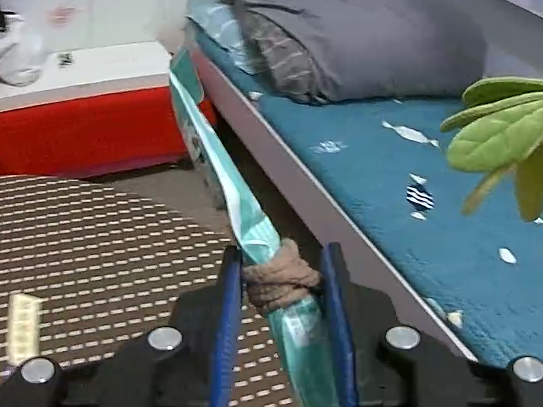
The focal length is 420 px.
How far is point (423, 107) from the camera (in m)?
1.34
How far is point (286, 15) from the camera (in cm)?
120.4
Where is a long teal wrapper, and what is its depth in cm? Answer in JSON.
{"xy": [235, 202], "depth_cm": 12.4}
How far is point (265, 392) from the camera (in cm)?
25.2
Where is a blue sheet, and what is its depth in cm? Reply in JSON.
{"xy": [481, 243], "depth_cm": 81.8}
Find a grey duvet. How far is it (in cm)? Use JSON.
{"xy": [344, 31], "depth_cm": 116.9}
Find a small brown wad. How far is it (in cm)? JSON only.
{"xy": [279, 284], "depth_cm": 11.0}
